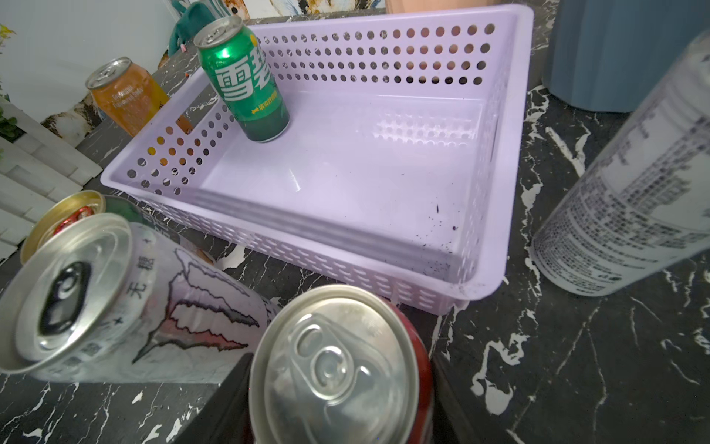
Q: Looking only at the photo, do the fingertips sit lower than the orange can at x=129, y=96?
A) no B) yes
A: B
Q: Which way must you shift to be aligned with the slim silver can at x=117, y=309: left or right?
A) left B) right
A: A
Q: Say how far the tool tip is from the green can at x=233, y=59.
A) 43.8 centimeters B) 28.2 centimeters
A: B
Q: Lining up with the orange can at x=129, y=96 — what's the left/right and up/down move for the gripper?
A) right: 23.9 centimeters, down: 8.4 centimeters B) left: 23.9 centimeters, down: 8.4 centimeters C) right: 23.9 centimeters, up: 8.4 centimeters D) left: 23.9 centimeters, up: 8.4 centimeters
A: D
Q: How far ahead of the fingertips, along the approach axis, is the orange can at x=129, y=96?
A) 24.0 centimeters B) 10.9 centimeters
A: A
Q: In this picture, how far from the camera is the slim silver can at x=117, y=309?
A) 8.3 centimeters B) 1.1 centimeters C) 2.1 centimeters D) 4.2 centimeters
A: A
